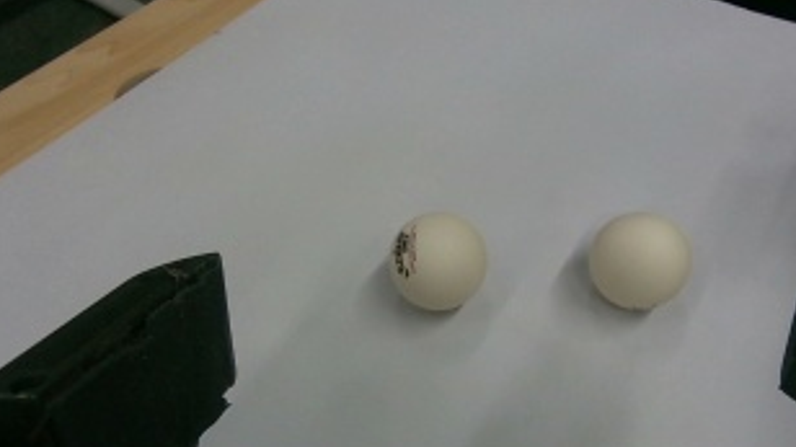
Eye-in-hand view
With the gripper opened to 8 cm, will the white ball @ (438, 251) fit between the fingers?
Yes.
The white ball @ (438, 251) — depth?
21.4 cm.
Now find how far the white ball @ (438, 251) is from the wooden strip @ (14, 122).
30.3 cm.
